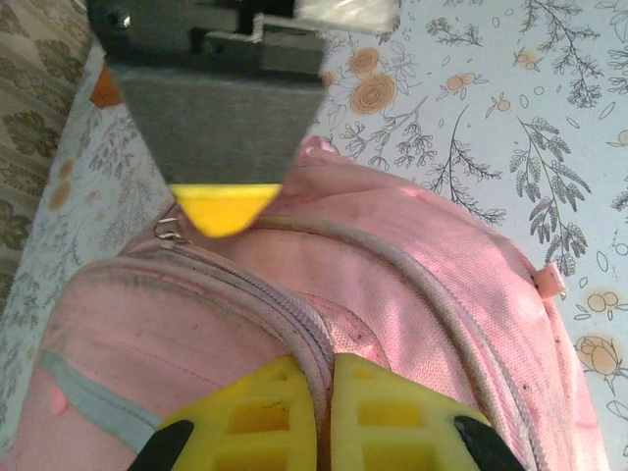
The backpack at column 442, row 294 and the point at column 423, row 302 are 0.6 centimetres apart.
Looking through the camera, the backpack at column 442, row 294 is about 10.9 centimetres away.
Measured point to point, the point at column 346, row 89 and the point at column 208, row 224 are 24.1 centimetres apart.
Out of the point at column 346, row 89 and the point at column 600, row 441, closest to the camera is the point at column 600, row 441.
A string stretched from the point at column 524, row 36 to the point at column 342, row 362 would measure 29.2 centimetres.
